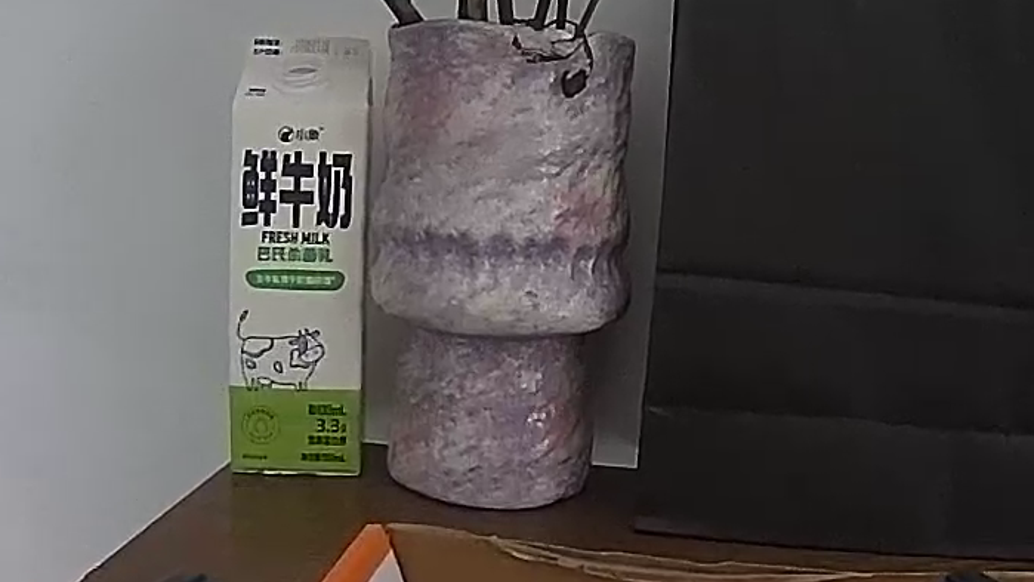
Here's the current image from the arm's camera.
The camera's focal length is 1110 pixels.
Q: Gust hitting the black paper bag located at (913, 219) on its outward-facing side: would it move right or left in the photo?
A: left
Q: If this photo were flipped vertically, which side would the milk carton located at (299, 258) be on, right or left?
A: left
